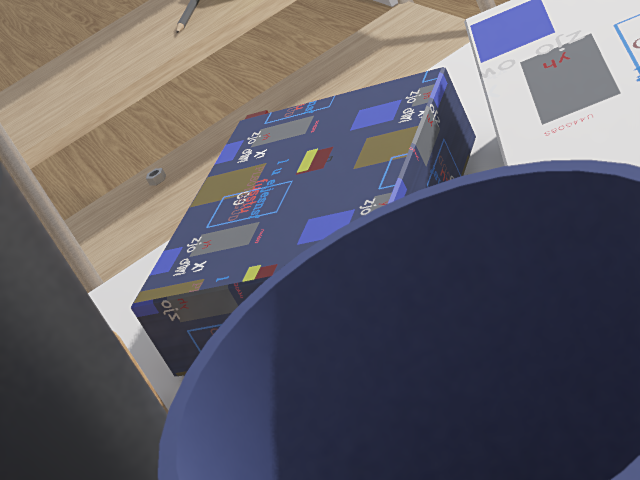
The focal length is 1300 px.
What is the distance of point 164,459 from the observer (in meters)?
0.191

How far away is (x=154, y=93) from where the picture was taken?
276.0cm

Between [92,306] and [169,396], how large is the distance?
0.422 feet

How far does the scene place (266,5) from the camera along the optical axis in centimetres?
129.8

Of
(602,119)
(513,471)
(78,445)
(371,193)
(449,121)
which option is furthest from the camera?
(449,121)

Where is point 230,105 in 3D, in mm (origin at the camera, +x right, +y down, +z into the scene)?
(-173, -260, 2526)

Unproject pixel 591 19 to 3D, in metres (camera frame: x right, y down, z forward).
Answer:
(0.070, -0.057, 0.336)

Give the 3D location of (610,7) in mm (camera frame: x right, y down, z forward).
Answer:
(75, -60, 337)

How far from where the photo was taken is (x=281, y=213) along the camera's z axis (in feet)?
1.141

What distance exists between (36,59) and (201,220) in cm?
307.7

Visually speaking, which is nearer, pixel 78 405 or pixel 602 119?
pixel 78 405

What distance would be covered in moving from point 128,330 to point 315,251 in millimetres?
178

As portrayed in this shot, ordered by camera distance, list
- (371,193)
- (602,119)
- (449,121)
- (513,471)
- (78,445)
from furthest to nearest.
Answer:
(449,121)
(371,193)
(602,119)
(513,471)
(78,445)

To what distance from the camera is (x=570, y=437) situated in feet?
0.810

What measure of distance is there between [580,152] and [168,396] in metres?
0.132

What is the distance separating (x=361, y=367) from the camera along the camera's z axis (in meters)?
0.232

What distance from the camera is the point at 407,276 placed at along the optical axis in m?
0.228

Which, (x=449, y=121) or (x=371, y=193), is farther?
(x=449, y=121)

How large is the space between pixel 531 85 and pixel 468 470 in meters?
0.111

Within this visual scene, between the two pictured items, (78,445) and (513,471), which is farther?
(513,471)

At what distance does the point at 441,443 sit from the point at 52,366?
0.080 meters

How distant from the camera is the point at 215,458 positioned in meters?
0.204

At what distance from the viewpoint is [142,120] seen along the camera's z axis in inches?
104.85
